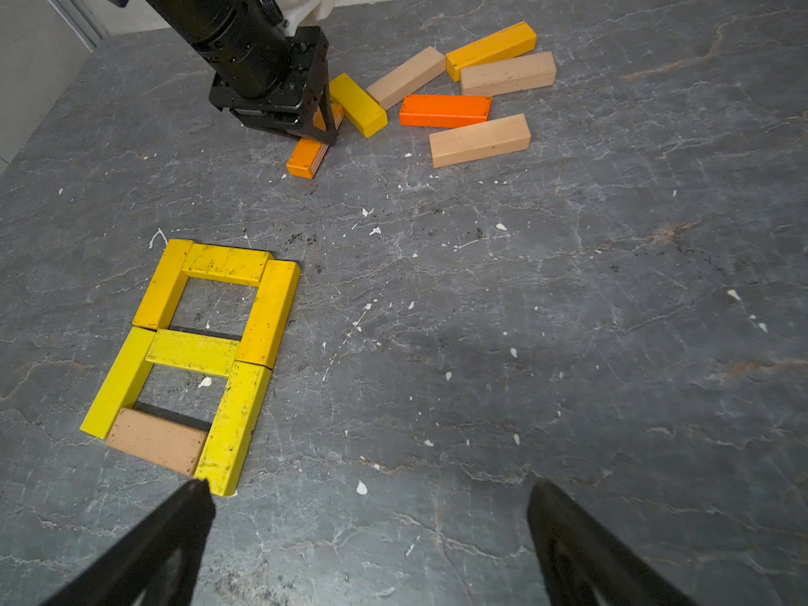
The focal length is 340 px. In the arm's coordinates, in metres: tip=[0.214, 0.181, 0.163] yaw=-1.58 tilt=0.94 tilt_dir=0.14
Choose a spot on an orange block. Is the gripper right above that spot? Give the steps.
Orange block: at (309, 157)
Going straight down, the gripper lands at: (423, 490)
Gap right in the image ≈ -0.101 m
Gap up in the image ≈ 0.291 m
Image right, in the arm's axes = (cos(yaw), sin(yaw)) = (cos(-1.58), sin(-1.58)) = (-0.009, -1.000)
Image up, in the arm's axes = (-sin(yaw), cos(yaw)) = (1.000, -0.009)
Move = gap right * image right + gap up * image up = -0.101 * (-0.009, -1.000) + 0.291 * (1.000, -0.009) = (0.292, 0.098) m
Target = tip + move = (0.214, 0.181) + (0.292, 0.098) = (0.506, 0.279) m
Distance to move = sqrt(0.292^2 + 0.098^2) = 0.308 m
Lined up (within 0.02 m)? 0.308 >= 0.02, so no
